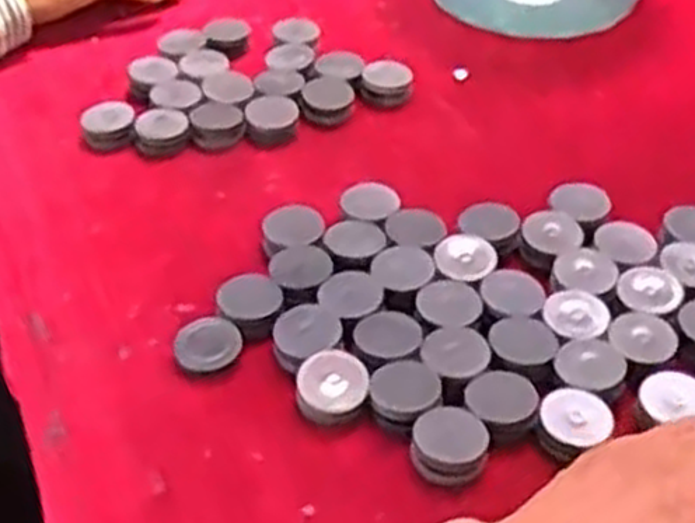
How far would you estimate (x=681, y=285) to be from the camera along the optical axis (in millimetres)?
562

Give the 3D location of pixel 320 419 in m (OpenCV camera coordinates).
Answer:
(-0.013, 0.074, 0.507)

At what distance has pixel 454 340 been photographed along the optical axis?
531mm

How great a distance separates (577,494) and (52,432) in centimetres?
24.1

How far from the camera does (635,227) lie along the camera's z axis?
0.595 metres

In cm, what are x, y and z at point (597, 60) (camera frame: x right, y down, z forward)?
(18.2, -14.6, 77.8)

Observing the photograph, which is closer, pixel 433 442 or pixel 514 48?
pixel 433 442

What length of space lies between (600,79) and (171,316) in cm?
36.9

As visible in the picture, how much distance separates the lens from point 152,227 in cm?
61.9

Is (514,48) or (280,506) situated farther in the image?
(514,48)

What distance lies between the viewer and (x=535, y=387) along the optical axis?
0.512m

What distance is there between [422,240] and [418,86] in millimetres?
166

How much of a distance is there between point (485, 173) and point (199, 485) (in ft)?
0.939

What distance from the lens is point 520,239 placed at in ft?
1.958

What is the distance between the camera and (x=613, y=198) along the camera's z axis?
24.40 inches

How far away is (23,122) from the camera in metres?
0.683

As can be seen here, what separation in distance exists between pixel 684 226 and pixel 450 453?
0.209m

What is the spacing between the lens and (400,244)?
58.3 centimetres

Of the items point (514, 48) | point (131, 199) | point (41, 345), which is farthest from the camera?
point (514, 48)

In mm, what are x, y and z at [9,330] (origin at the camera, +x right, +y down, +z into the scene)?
(-177, 36, 564)

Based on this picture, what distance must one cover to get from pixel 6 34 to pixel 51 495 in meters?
0.375

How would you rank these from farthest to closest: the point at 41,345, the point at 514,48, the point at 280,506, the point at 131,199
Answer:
the point at 514,48 > the point at 131,199 > the point at 41,345 > the point at 280,506

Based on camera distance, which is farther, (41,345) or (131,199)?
(131,199)
